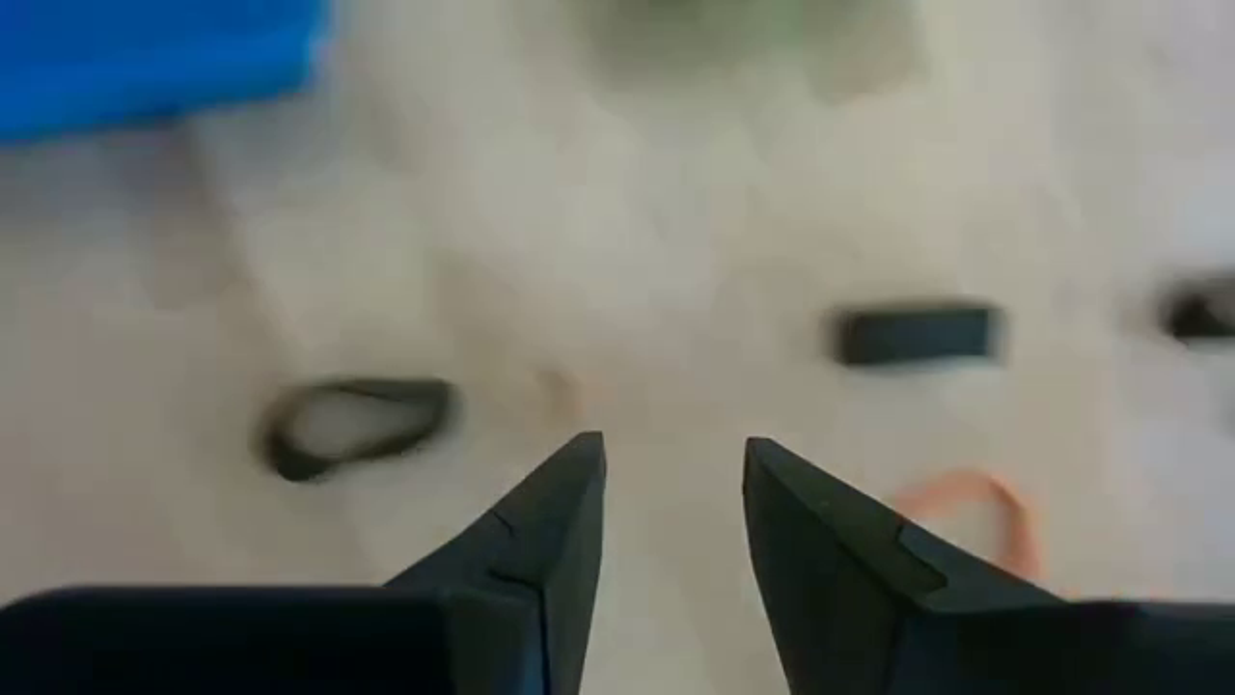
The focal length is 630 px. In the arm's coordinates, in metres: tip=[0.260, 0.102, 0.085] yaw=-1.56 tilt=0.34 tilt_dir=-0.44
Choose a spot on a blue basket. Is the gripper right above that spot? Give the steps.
Blue basket: pixel (97, 87)
Spot straight below the gripper: (607, 389)
Gap right in the picture ≈ -0.110 m
Gap up in the picture ≈ 0.069 m
Picture right, in the arm's axes = (cos(yaw), sin(yaw)) = (cos(-1.56), sin(-1.56)) = (0.011, -1.000)
Picture up, in the arm's axes = (-sin(yaw), cos(yaw)) = (1.000, 0.011)
Move = gap right × picture right + gap up × picture up = -0.110 × (0.011, -1.000) + 0.069 × (1.000, 0.011) = (0.068, 0.111) m
Goal = tip + move = (0.260, 0.102) + (0.068, 0.111) = (0.328, 0.213) m
Length of the move = √(0.068² + 0.111²) = 0.130 m
Lined up (within 0.02 m)? 0.130 ≥ 0.02, so no
